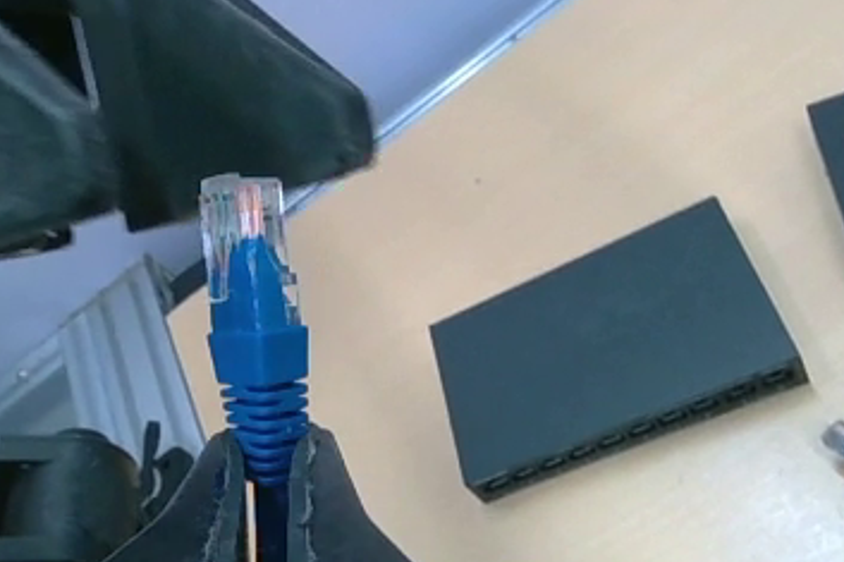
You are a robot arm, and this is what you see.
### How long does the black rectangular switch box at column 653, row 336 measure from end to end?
About 15.5 cm.

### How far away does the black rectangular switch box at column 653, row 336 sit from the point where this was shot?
About 43.3 cm.

